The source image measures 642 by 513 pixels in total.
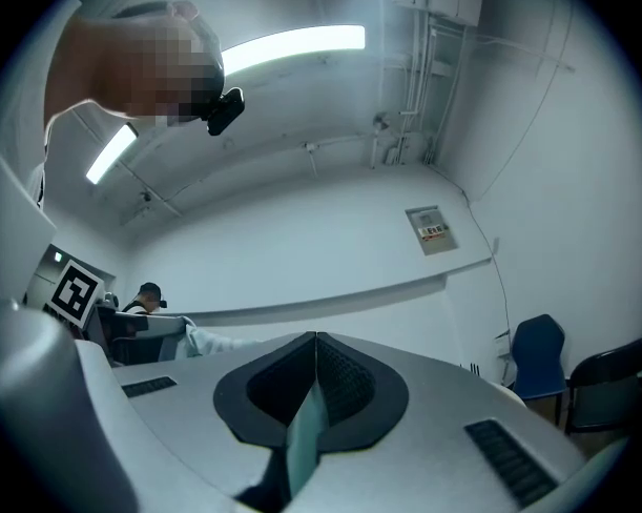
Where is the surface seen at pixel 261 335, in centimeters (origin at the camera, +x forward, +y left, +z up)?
(135.0, 55.8, -74.1)

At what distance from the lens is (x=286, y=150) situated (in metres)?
1.507

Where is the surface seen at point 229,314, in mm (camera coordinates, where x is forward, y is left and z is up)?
(1458, 938, -602)

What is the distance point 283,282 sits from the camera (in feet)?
4.452

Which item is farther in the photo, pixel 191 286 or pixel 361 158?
pixel 361 158

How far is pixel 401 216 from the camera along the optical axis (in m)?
1.470

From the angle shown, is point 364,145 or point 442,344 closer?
point 442,344

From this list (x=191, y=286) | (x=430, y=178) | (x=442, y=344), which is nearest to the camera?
(x=442, y=344)

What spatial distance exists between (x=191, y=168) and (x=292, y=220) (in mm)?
1577

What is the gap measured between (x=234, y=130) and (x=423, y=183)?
224.1 centimetres

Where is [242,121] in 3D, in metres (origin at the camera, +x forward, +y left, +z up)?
(1.253, 0.827, 1.405)

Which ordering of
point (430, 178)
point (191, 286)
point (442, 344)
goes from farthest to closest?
point (430, 178) > point (191, 286) > point (442, 344)

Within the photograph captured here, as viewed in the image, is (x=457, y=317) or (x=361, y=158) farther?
(x=361, y=158)

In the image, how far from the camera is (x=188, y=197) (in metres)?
1.750

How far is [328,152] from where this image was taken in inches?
63.93

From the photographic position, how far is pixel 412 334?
46.75 inches

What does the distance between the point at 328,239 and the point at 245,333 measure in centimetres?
121.1

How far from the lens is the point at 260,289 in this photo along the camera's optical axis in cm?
135.9

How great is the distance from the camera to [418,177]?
5.419 feet

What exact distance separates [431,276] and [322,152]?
170.9 centimetres

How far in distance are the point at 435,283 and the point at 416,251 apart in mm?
380

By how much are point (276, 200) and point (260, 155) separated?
1.793 feet

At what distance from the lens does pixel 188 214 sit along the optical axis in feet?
6.363
